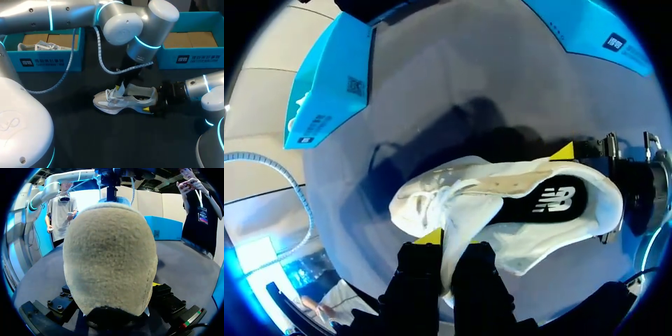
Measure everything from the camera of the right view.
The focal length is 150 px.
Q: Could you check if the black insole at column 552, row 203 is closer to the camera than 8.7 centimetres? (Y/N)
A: N
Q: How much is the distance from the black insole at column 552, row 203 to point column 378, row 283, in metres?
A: approx. 0.527 metres
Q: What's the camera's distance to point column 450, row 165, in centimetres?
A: approx. 19.3 centimetres
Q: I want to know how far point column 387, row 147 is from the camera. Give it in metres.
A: approx. 0.256 metres
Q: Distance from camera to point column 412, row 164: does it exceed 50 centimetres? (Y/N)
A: N
